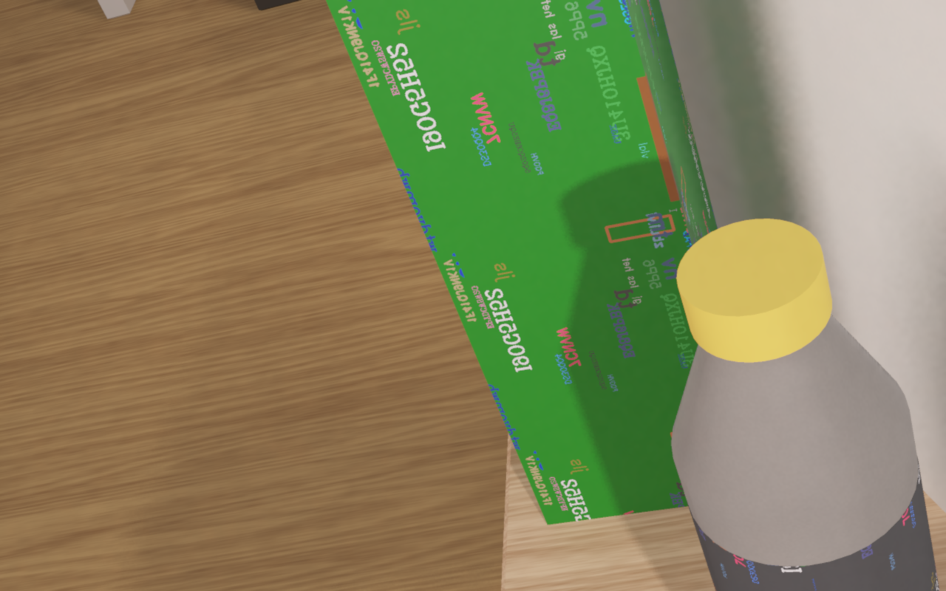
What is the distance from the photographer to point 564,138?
1.217 ft

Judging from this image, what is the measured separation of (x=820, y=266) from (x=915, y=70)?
59 mm

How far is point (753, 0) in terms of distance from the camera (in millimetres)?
381

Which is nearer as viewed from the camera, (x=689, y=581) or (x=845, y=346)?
(x=845, y=346)

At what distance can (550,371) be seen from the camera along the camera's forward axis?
1.402ft

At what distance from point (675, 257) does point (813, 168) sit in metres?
0.046

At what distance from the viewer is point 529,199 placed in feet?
1.264

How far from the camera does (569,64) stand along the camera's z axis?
1.168ft

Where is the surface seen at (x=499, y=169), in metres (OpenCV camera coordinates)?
(0.007, -0.033, 0.379)

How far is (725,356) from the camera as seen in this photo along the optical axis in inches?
11.60

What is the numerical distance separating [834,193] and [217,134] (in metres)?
1.882

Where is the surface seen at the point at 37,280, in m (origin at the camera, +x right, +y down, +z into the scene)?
(-0.620, -0.022, 2.042)

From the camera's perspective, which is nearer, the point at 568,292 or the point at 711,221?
the point at 568,292

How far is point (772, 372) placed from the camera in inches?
11.64

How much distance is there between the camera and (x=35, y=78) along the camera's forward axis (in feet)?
8.368

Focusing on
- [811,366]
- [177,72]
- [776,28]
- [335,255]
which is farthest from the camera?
[177,72]

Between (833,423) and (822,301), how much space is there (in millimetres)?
28

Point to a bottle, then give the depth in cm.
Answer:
[792,428], 29.9 cm
